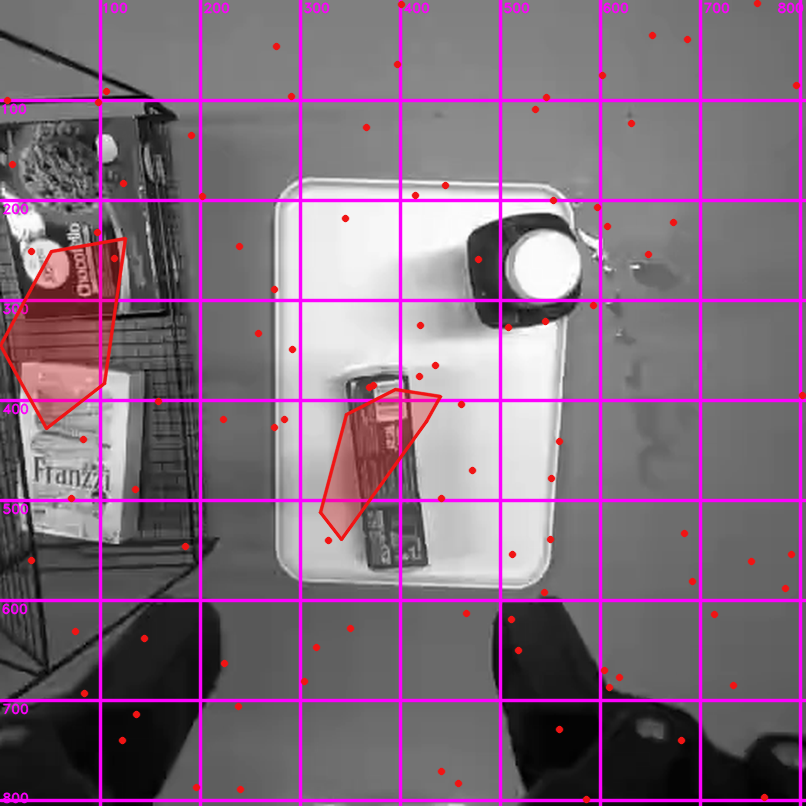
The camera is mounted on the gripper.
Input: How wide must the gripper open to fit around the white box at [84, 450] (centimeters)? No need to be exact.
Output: 10
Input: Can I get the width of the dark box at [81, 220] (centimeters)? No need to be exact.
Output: 12
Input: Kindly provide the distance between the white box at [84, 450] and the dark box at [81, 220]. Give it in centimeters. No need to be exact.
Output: 20
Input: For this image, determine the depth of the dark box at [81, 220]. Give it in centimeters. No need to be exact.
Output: 53
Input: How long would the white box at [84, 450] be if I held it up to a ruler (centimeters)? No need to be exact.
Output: 16
